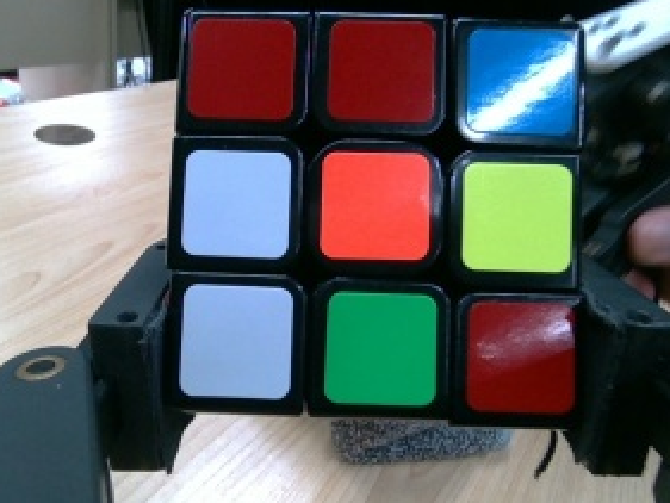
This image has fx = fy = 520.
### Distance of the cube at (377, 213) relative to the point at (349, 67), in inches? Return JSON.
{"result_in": 0.9}

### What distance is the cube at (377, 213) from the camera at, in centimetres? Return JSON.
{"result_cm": 7.9}

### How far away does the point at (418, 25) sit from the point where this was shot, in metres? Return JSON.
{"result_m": 0.080}

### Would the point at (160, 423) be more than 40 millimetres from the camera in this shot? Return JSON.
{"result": true}

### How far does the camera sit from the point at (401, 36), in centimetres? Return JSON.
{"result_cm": 7.9}

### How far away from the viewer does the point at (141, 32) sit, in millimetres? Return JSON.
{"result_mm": 1802}

